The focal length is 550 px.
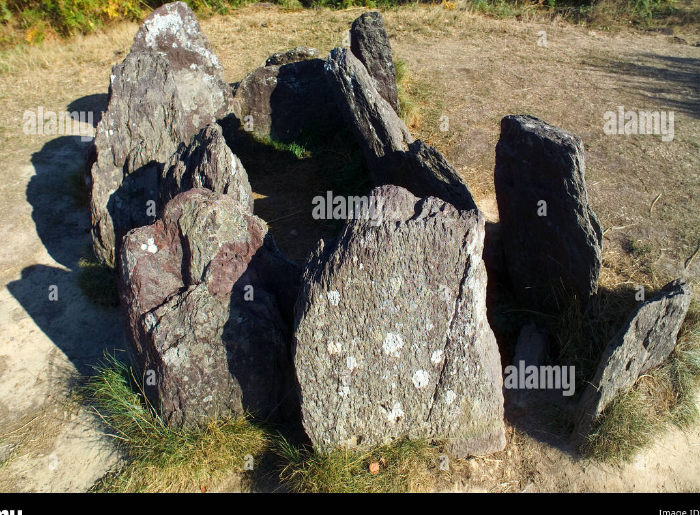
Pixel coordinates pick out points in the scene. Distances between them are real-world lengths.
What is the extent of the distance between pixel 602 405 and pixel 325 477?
177 centimetres

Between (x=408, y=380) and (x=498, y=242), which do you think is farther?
(x=498, y=242)

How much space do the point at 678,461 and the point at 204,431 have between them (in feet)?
9.65

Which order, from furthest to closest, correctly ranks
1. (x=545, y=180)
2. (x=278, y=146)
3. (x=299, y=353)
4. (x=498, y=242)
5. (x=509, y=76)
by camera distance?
(x=509, y=76) → (x=278, y=146) → (x=498, y=242) → (x=545, y=180) → (x=299, y=353)

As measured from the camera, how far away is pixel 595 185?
5557 millimetres

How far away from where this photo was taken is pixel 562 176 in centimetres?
371

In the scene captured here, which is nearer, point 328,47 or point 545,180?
point 545,180

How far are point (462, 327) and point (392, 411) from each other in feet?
2.09

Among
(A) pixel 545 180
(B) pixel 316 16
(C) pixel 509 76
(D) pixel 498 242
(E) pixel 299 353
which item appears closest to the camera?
(E) pixel 299 353

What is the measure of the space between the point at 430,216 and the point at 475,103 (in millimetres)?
4662

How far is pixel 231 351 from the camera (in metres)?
3.47

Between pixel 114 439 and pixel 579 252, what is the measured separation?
11.0ft

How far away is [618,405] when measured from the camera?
3.51 m

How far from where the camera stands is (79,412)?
3810mm

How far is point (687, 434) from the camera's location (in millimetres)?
3589

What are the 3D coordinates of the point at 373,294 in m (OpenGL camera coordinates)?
(0.13, -0.21, -3.13)

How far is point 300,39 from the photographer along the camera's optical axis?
9693 mm

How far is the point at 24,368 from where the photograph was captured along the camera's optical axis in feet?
13.7

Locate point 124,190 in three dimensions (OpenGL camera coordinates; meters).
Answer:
(-2.04, 0.61, -4.99)

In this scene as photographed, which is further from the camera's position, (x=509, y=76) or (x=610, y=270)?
(x=509, y=76)

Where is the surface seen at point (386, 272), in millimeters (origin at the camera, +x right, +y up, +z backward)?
(203, -85, -3115)

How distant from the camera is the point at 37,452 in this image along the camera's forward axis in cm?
357

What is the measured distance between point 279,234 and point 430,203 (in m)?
2.44
